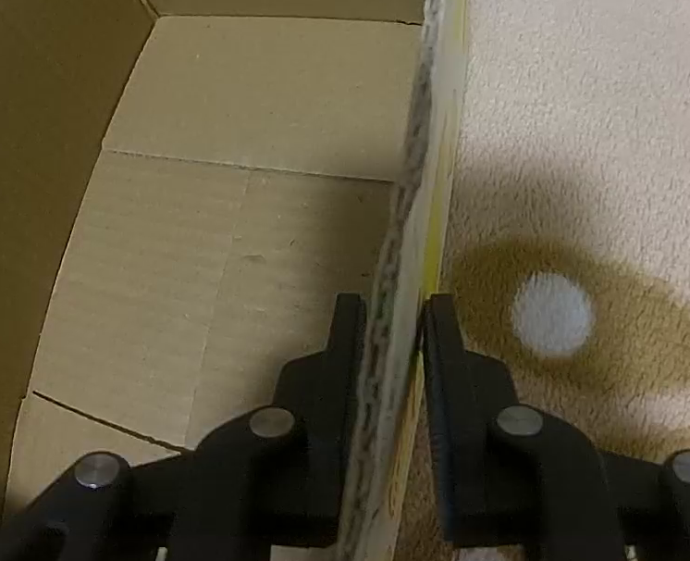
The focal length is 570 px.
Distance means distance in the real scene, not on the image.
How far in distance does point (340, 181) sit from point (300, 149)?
0.80 inches

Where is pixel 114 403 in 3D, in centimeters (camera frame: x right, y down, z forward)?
(-8.0, 4.5, 18.5)

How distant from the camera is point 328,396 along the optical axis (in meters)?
0.091

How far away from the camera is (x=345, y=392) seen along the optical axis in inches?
3.58

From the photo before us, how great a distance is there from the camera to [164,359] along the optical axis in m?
0.186

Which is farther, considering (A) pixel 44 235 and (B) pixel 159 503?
(A) pixel 44 235

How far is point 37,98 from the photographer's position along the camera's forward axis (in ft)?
0.569

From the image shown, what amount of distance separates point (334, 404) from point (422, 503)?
0.091 metres

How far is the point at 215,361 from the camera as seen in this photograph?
0.183 metres

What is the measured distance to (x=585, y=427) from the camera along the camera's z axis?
16.0 cm

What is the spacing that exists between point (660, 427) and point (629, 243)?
63mm

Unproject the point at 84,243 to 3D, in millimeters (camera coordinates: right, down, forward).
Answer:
(-101, -11, 204)

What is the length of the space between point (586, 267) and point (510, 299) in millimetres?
28

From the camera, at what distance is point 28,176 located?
0.584ft

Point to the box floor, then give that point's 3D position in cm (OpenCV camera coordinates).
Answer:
(228, 218), at (-4.1, -2.1, 19.6)

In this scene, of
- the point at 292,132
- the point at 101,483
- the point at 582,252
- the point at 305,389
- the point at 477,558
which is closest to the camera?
the point at 101,483

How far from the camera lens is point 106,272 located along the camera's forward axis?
0.654 ft

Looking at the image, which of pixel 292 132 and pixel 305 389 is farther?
pixel 292 132
